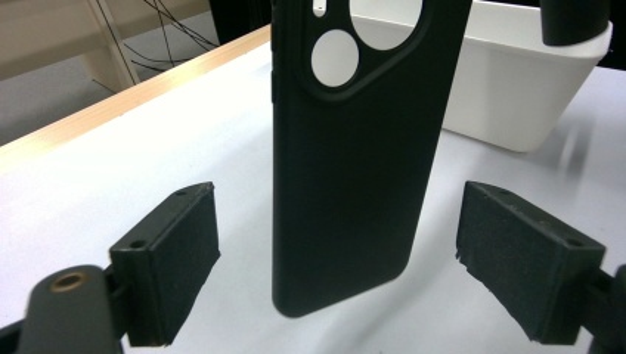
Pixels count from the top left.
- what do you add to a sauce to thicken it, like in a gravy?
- flour or cornstarch
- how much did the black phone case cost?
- can't tell from the photo
- Could you check which is nearer to the camera, the table at (104, 183) or point (180, 61)? Return JSON.
- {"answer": "table at (104, 183)"}
- I'd like the distance from the camera to the case at (355, 161). I need it in millimetres. Return JSON.
- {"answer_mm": 101}
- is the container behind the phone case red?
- no, it's white.
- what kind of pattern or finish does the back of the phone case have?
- plain, smooth matte black
